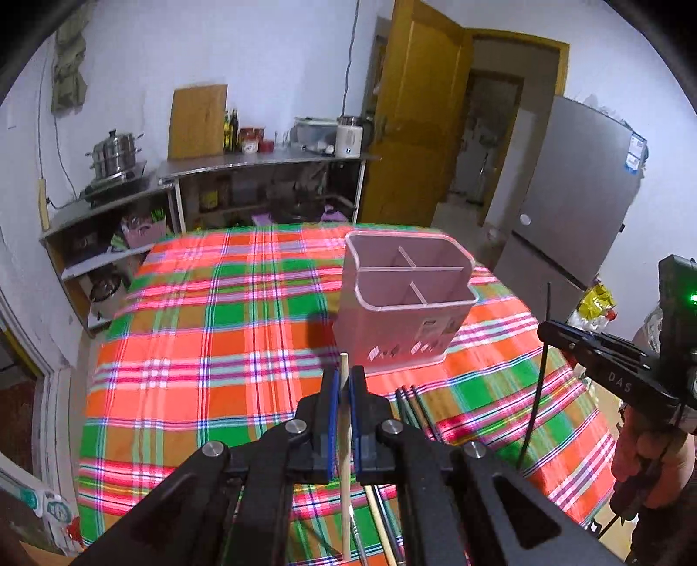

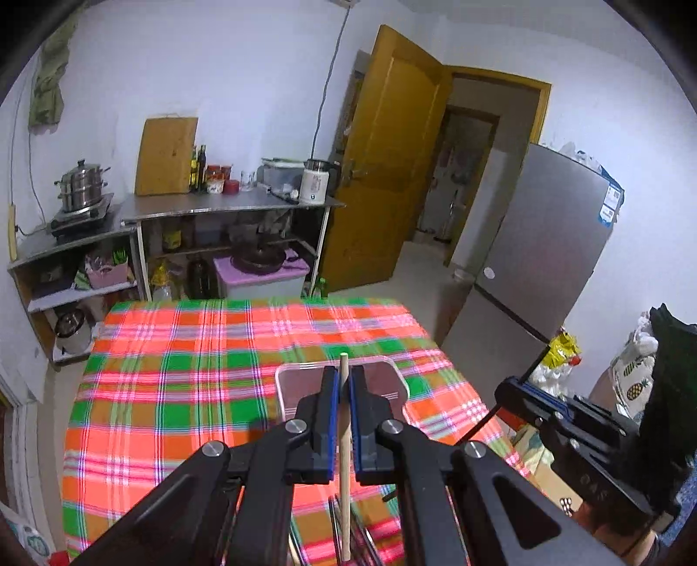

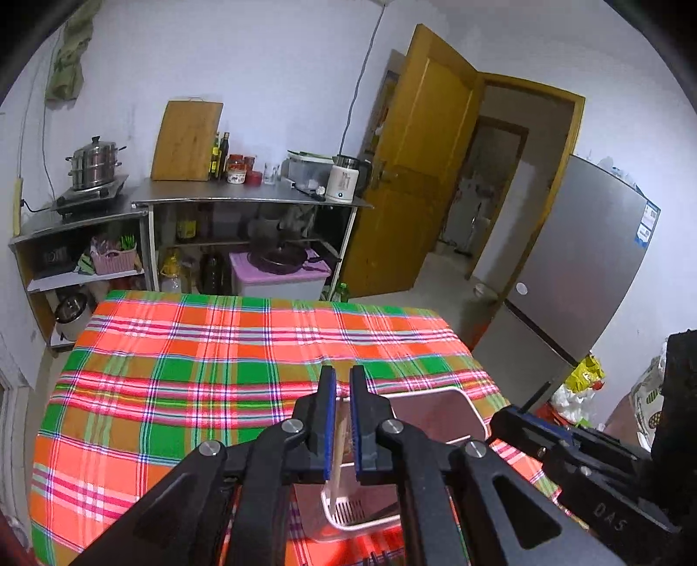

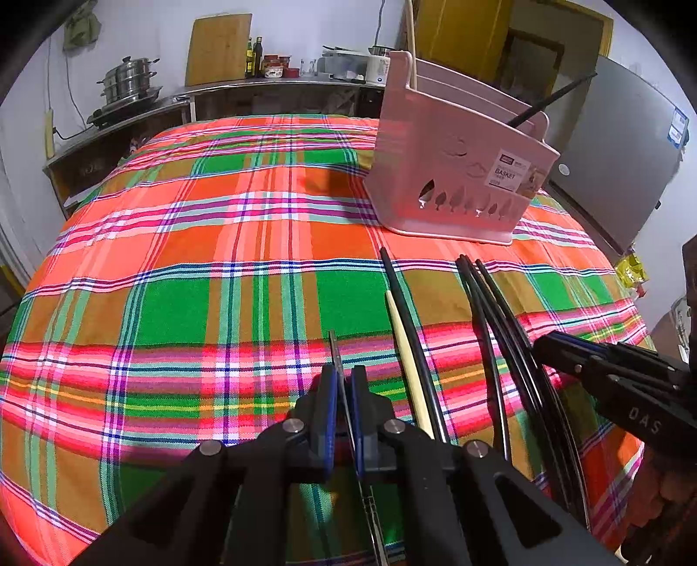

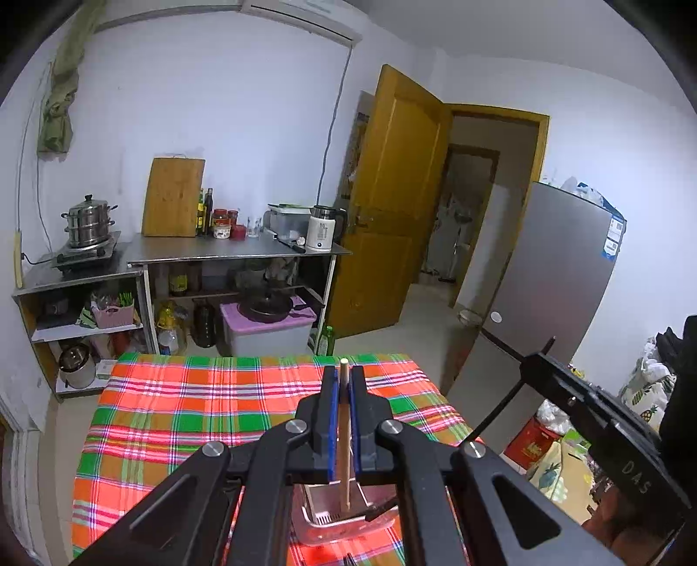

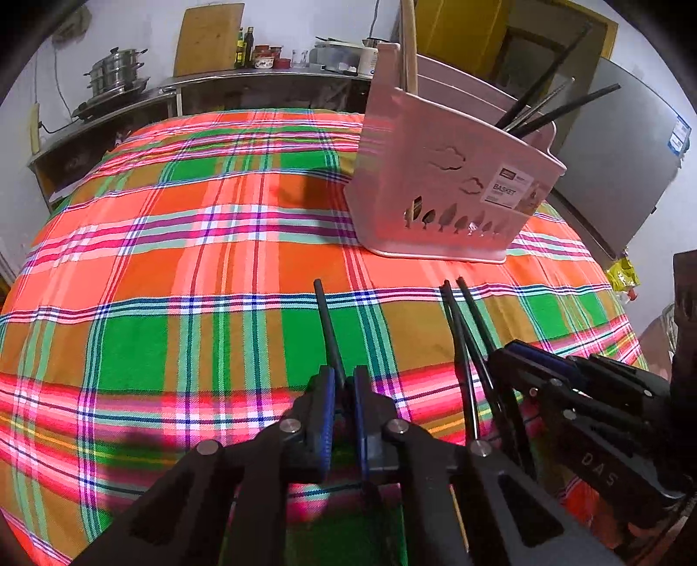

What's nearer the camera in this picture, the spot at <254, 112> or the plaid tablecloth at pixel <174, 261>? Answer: the plaid tablecloth at pixel <174, 261>
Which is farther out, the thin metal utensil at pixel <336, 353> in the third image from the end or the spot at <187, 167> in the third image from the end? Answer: the spot at <187, 167> in the third image from the end
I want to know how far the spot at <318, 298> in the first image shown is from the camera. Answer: roughly 39.9 cm
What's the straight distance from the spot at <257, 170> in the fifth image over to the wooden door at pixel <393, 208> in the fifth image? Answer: roughly 93.8 cm
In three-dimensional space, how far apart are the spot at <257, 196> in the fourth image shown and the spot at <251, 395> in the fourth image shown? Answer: roughly 16.2 cm
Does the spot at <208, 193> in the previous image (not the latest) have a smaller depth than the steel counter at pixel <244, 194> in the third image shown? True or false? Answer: false
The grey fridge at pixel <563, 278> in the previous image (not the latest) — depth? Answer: roughly 85.4 cm
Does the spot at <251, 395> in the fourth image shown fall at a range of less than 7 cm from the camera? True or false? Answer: false
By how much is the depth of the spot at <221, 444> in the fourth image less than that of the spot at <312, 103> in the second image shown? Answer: 130.9 cm
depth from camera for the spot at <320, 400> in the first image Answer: roughly 9.5 cm
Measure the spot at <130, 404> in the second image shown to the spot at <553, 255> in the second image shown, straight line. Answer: roughly 140.1 cm
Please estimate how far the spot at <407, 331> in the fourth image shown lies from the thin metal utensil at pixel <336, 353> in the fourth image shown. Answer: roughly 4.2 cm
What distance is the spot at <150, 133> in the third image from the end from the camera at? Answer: roughly 74.0 cm
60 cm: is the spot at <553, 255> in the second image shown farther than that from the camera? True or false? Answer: true
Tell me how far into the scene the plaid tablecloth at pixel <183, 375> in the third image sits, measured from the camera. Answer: roughly 30.2 cm
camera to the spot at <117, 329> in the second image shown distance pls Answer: roughly 40.9 cm
